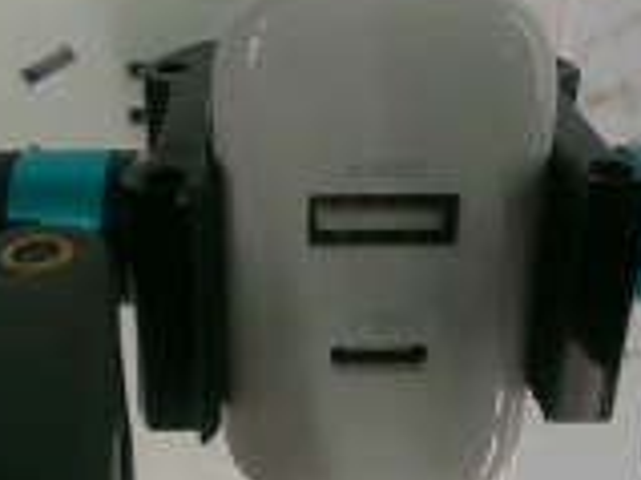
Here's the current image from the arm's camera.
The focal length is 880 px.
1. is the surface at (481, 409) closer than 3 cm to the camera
No
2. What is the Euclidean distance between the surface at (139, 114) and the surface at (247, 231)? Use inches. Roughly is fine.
Approximately 2 in
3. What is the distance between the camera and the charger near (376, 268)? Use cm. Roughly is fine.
Approximately 7 cm
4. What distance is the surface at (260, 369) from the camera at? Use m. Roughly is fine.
Approximately 0.07 m
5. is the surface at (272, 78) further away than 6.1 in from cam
No
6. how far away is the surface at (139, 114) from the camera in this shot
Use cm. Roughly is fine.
Approximately 12 cm
